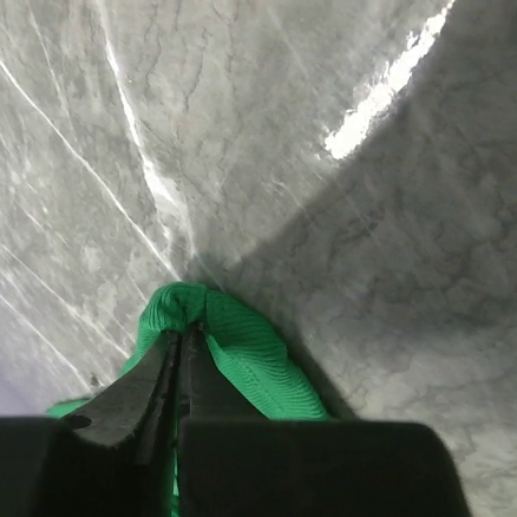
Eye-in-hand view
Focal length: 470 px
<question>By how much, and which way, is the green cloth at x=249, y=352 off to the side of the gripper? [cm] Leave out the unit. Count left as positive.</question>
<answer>-2.1</answer>
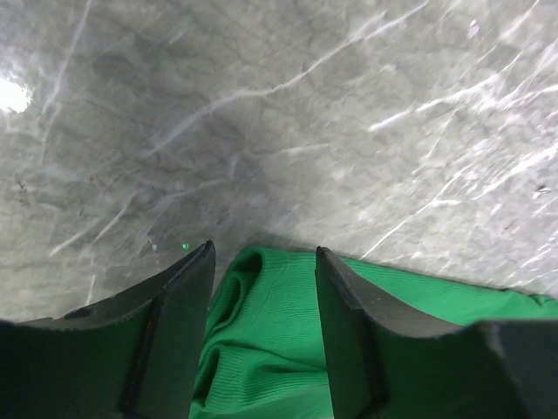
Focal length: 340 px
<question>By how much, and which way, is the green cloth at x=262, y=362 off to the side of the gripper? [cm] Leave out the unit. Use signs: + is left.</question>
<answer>+0.3</answer>
